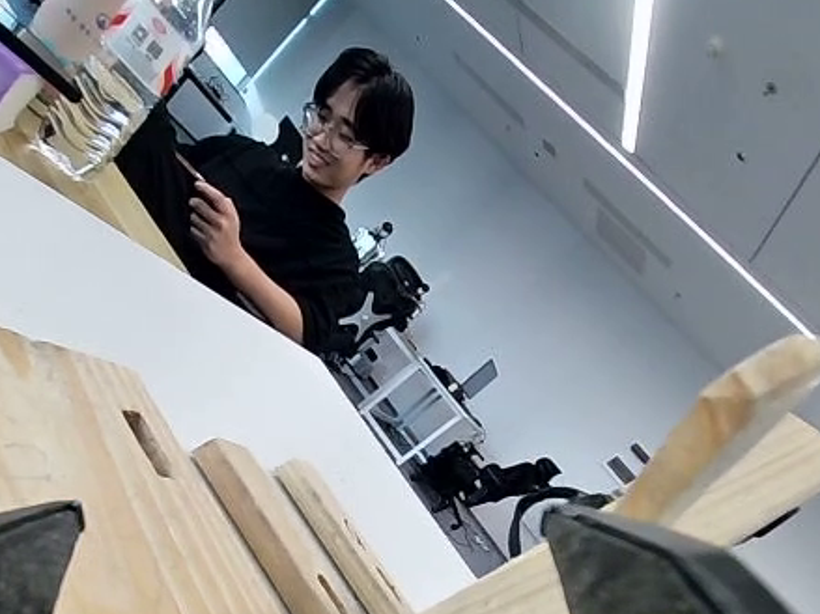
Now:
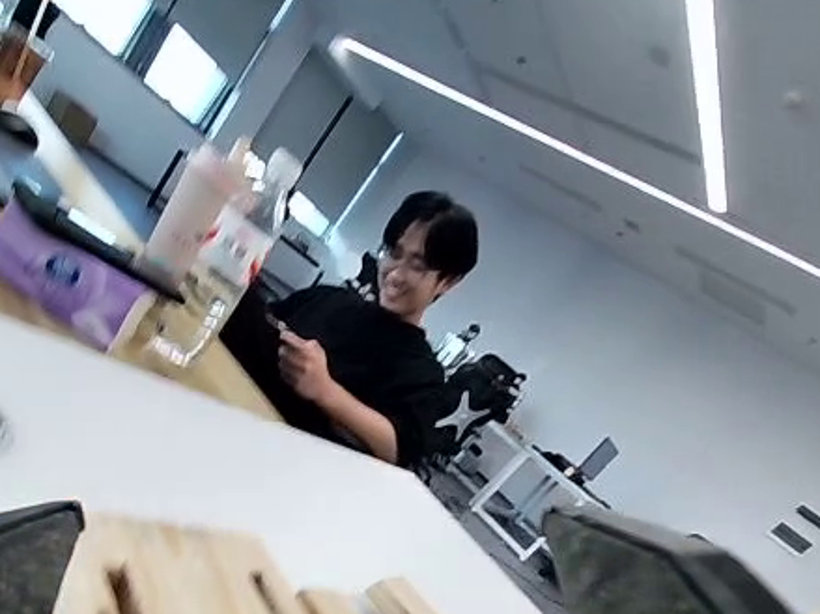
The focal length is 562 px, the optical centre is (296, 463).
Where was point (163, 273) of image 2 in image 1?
[53, 57]
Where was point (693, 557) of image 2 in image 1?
on the gripper
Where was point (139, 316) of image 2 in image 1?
[20, 102]
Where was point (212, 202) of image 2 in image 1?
out of view
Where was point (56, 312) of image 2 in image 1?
out of view
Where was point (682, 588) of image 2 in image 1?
on the gripper
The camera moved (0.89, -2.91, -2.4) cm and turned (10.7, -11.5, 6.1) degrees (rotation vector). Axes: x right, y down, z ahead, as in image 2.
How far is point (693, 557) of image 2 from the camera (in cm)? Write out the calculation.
In image 1: it moves with the camera, so can't triangulate
Estimated depth ~ 6.6 cm
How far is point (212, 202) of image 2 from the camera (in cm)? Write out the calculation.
In image 1: out of view, so can't triangulate
Estimated depth ~ 58.8 cm
